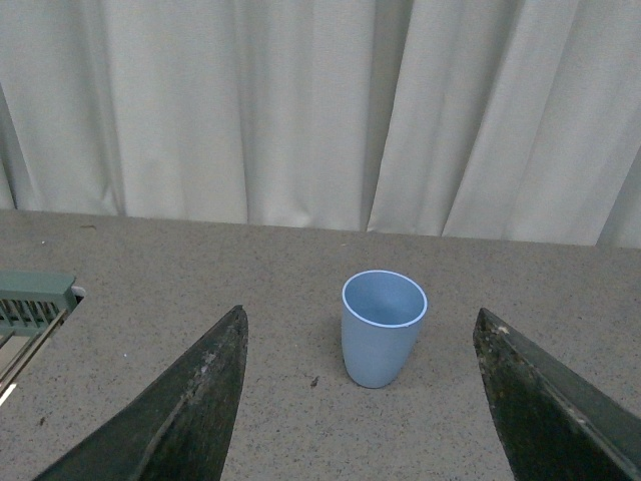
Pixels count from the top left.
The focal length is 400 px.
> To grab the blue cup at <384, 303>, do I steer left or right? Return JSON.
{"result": "right"}
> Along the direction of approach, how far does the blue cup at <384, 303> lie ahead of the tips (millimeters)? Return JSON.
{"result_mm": 259}
